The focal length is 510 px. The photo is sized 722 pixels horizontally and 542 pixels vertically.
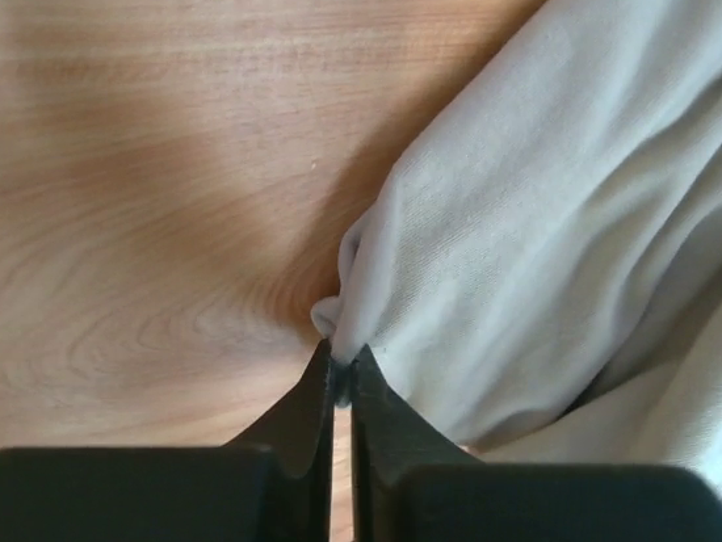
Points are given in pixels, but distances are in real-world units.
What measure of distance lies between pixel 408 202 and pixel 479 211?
2.0 cm

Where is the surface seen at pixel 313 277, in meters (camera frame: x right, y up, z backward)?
(-0.013, -0.002, -0.138)

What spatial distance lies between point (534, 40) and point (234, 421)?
0.435ft

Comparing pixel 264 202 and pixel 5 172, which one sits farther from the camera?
pixel 264 202

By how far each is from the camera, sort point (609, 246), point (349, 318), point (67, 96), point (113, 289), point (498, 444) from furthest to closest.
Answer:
point (498, 444)
point (609, 246)
point (349, 318)
point (113, 289)
point (67, 96)

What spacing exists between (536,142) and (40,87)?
0.351 ft

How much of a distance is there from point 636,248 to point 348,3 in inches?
4.31

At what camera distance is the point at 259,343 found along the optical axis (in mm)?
143

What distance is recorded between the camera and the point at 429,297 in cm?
14.1

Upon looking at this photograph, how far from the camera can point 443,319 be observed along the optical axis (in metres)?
0.149

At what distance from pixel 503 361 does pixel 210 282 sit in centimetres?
9.9

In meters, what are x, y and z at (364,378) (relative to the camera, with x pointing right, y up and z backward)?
(0.001, -0.024, -0.115)

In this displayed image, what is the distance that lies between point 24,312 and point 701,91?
175 millimetres

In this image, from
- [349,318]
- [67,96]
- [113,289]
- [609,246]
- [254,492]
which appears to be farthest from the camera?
[609,246]

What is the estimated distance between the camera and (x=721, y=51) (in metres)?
0.132

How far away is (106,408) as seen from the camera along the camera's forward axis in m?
0.131

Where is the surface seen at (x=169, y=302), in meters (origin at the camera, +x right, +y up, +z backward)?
(-0.046, -0.008, -0.121)

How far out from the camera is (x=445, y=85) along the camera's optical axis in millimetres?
123

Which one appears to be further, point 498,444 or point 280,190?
point 498,444

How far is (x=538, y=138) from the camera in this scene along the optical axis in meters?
0.128

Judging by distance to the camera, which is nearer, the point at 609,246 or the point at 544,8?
the point at 544,8

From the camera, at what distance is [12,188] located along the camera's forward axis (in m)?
0.092

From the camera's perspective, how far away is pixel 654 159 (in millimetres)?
144
